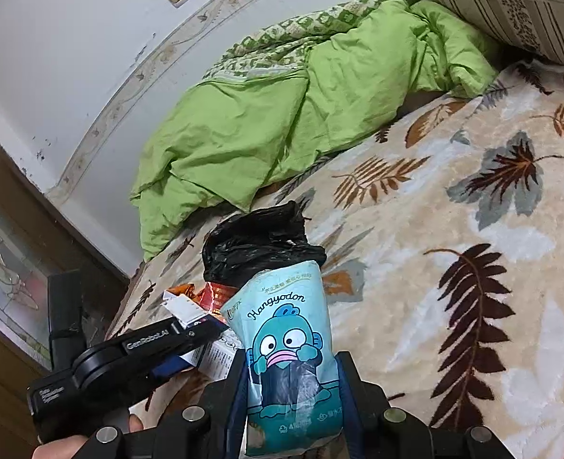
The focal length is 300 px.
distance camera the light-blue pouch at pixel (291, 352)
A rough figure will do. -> 10 cm.
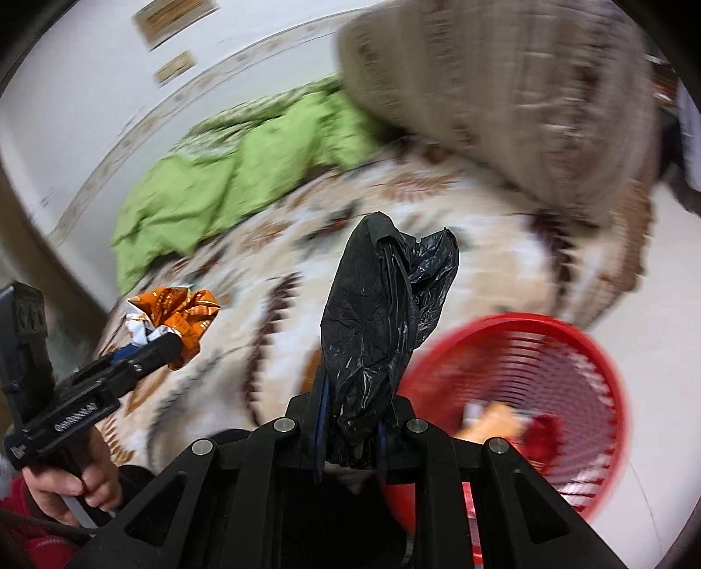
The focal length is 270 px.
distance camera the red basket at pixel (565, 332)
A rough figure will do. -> 18 cm.
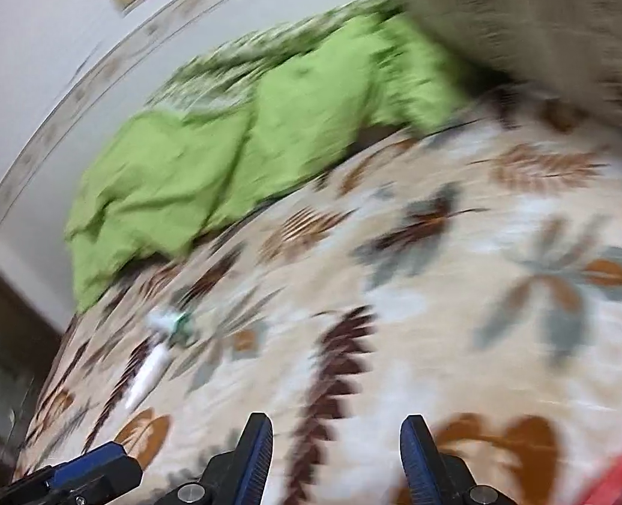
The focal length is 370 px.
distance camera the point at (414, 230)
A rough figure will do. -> 40 cm.
